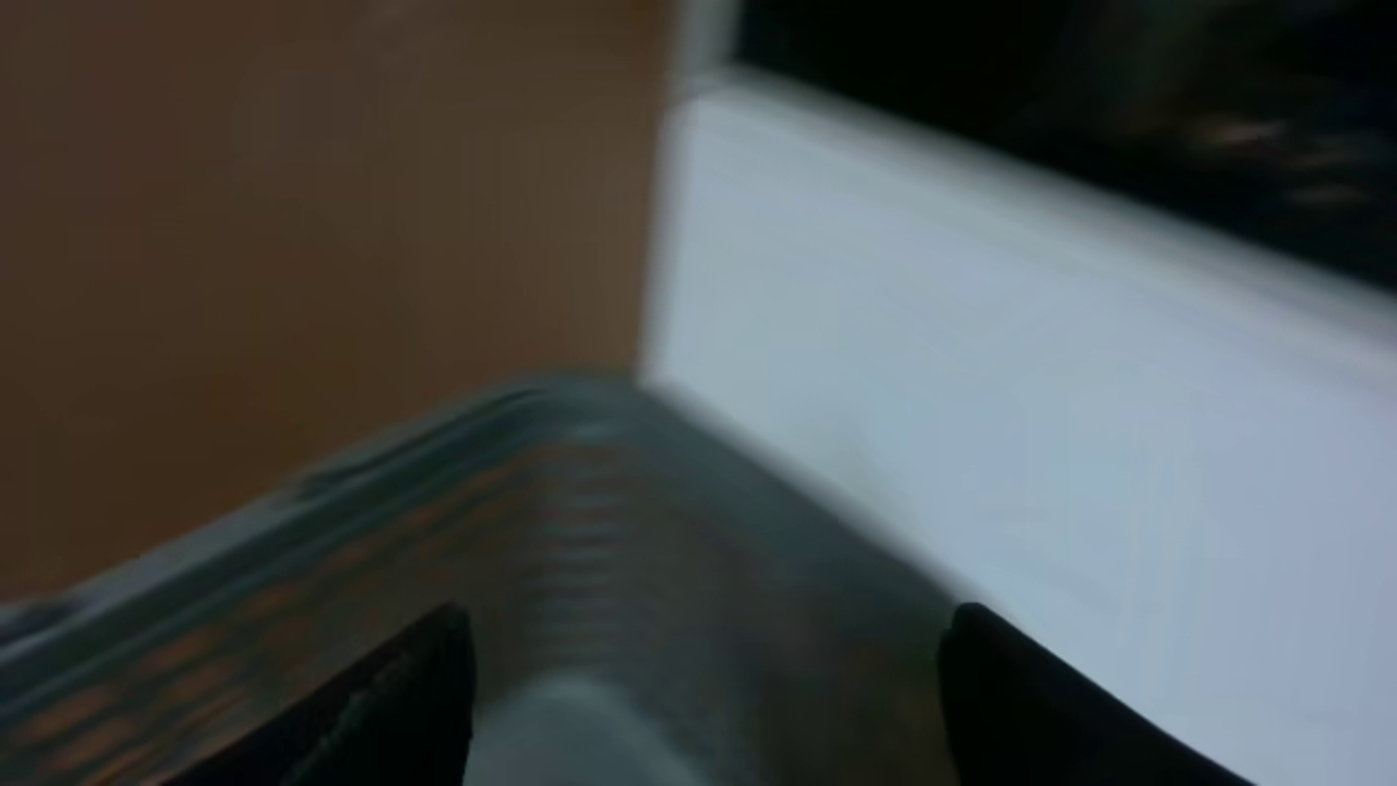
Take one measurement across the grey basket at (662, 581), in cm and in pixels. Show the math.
Actual size ≈ 32.9 cm
Edges: (97, 580), (926, 582)
Apparent size = √((926 - 97)² + (582 - 580)²) = 829 px
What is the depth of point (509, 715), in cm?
47.5
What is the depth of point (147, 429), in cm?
40.4
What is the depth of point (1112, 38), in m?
0.41
